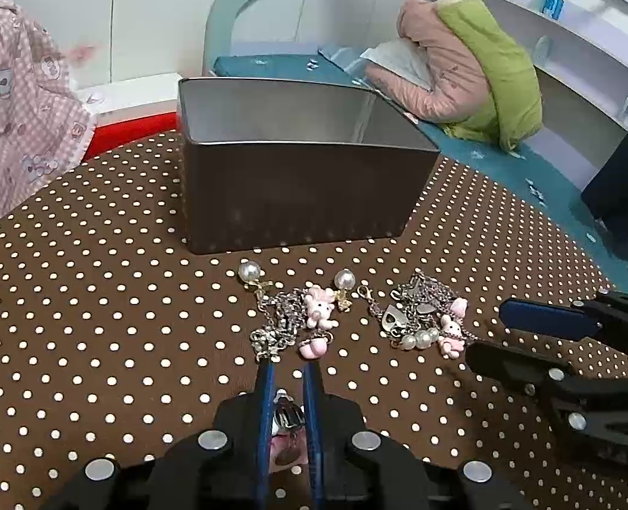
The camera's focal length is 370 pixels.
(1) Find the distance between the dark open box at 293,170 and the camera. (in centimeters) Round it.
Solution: 17
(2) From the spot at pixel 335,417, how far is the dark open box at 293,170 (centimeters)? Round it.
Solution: 12
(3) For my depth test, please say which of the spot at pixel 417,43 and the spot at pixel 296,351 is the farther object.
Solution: spot at pixel 417,43
